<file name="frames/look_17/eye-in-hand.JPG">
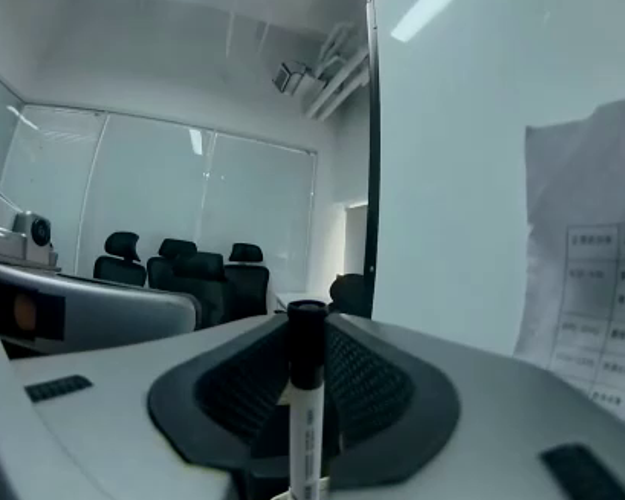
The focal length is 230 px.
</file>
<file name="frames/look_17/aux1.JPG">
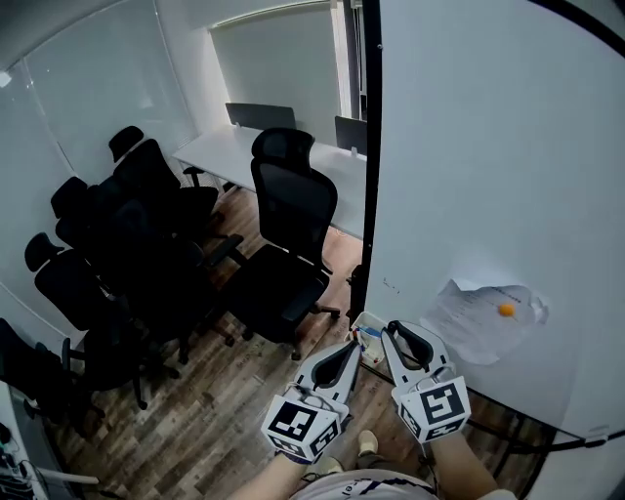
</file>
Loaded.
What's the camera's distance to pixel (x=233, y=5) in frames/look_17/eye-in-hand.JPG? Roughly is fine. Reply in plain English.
Seen from the camera, pixel (x=233, y=5) in frames/look_17/eye-in-hand.JPG lies at a depth of 1.4 meters.
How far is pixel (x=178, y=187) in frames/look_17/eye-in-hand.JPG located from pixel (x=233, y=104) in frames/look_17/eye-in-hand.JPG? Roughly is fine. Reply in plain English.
A string stretched from pixel (x=178, y=187) in frames/look_17/eye-in-hand.JPG to pixel (x=233, y=104) in frames/look_17/eye-in-hand.JPG would measure 1.1 meters.
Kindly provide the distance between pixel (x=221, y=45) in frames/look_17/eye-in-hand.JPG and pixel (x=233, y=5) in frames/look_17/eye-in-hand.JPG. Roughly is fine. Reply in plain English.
The real-world distance between pixel (x=221, y=45) in frames/look_17/eye-in-hand.JPG and pixel (x=233, y=5) in frames/look_17/eye-in-hand.JPG is approximately 0.5 meters.
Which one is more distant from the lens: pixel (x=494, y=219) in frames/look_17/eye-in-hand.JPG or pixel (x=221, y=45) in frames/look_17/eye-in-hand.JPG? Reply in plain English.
Ranking pixel (x=494, y=219) in frames/look_17/eye-in-hand.JPG and pixel (x=221, y=45) in frames/look_17/eye-in-hand.JPG by depth, the farther comes out as pixel (x=221, y=45) in frames/look_17/eye-in-hand.JPG.
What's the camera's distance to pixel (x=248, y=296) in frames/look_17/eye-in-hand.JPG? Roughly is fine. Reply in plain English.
The camera's distance to pixel (x=248, y=296) in frames/look_17/eye-in-hand.JPG comes out to 2.1 meters.
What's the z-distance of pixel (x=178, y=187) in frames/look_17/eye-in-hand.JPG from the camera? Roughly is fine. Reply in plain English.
The camera is separated from pixel (x=178, y=187) in frames/look_17/eye-in-hand.JPG by 1.9 meters.
